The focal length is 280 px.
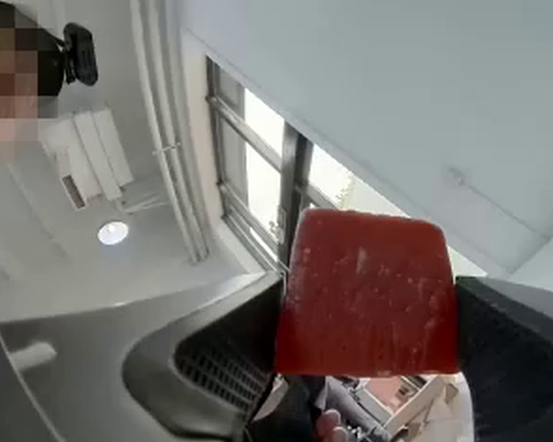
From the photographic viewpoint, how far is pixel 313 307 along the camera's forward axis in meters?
0.091

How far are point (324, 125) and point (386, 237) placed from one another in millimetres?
1663

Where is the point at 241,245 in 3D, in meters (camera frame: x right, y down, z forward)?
(-0.567, 0.401, 4.937)

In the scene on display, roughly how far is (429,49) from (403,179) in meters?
0.686

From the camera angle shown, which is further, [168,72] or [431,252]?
[168,72]

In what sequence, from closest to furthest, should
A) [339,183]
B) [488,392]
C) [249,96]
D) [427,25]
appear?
[488,392] < [427,25] < [339,183] < [249,96]

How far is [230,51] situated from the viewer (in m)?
2.121

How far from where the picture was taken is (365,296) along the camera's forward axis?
88 mm

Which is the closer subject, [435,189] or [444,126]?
[444,126]

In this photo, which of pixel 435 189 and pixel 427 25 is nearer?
pixel 427 25

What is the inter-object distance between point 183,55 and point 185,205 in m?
2.386

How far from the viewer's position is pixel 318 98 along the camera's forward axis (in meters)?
1.556

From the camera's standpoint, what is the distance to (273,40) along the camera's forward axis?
162.3 centimetres

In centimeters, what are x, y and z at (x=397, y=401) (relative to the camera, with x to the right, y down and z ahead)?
(122.4, 217.9, 302.7)

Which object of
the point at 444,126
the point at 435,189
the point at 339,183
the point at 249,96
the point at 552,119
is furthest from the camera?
the point at 249,96

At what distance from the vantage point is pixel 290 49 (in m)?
1.537

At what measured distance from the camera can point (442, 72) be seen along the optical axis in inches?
34.60

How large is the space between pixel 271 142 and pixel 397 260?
2874mm

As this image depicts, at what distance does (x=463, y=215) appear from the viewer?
1.171m

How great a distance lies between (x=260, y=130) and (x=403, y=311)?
9.905ft

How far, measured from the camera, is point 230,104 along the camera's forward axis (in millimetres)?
3269

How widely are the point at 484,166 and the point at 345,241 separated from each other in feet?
3.964

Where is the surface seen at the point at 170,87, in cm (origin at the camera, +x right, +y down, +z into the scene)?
(-135.7, -150.6, 326.3)
